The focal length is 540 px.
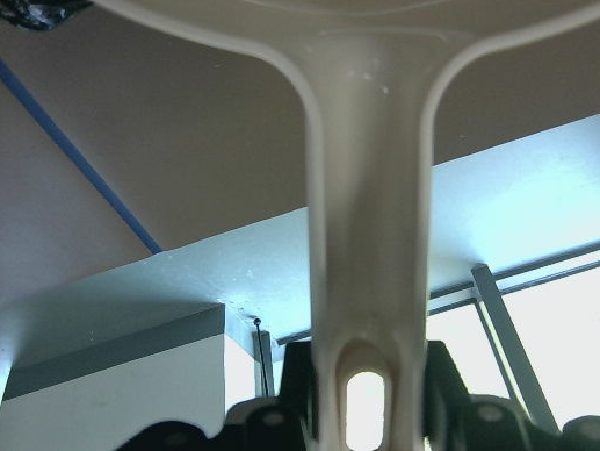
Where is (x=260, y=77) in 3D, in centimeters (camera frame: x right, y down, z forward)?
(-2.7, -10.2, 37.7)

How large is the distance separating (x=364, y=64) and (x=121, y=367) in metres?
1.903

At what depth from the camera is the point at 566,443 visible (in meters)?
0.104

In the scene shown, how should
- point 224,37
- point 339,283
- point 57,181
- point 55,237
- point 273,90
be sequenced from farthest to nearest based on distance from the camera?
point 55,237, point 57,181, point 273,90, point 224,37, point 339,283

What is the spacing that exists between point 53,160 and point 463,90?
1.010 ft

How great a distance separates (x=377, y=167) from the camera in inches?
5.27

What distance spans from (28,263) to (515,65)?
430 millimetres

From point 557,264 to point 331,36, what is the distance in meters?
1.948

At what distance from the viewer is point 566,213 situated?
5.486 feet

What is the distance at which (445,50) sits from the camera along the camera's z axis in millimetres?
139

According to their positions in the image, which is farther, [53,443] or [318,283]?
[53,443]

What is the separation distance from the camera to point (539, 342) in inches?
71.66

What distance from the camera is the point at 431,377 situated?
0.441ft

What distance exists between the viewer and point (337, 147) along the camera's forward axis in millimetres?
136

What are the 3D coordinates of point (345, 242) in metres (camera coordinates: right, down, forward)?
(0.012, 0.004, 0.137)

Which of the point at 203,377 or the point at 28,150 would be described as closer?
the point at 28,150

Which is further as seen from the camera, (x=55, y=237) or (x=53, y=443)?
(x=53, y=443)

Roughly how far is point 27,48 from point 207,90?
0.112m

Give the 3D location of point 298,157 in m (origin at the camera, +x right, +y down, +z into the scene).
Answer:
(-0.001, -0.053, 0.429)

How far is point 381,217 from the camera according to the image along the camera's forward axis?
0.443ft

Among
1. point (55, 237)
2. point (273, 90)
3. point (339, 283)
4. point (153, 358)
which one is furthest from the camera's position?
point (153, 358)

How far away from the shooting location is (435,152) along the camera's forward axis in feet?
1.448

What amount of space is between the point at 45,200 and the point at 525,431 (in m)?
0.416
